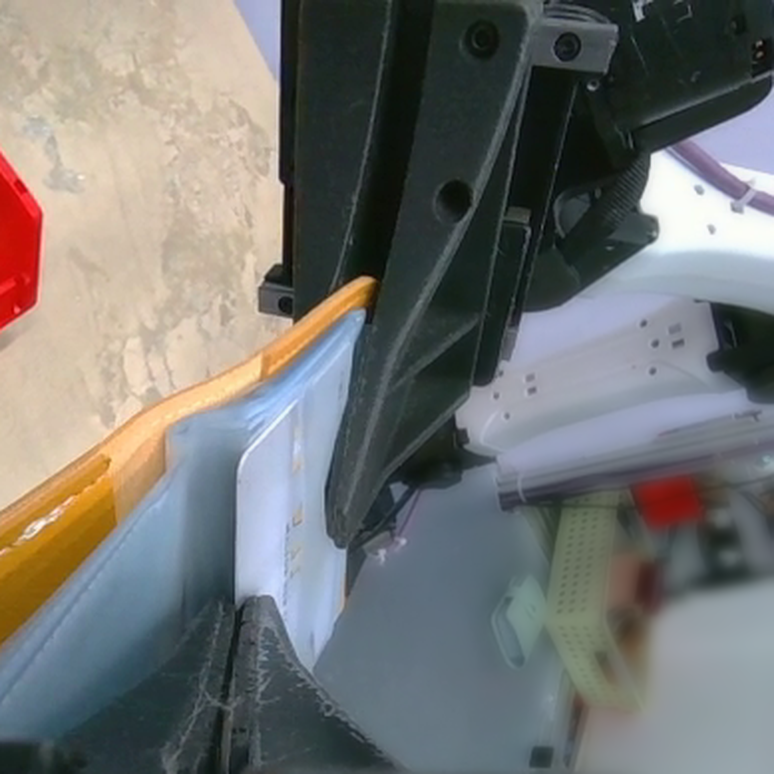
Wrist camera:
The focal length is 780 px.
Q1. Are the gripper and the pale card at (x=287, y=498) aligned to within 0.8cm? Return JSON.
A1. {"result": false}

